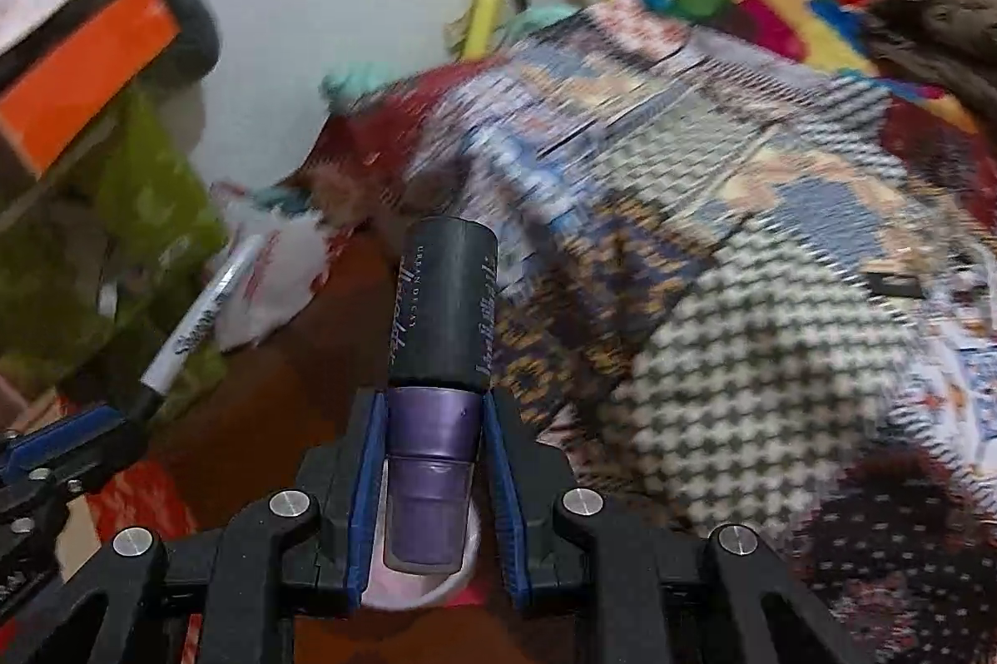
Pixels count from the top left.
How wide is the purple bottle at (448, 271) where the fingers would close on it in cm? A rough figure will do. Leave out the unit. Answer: 2
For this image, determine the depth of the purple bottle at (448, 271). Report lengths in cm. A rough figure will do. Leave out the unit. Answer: 12
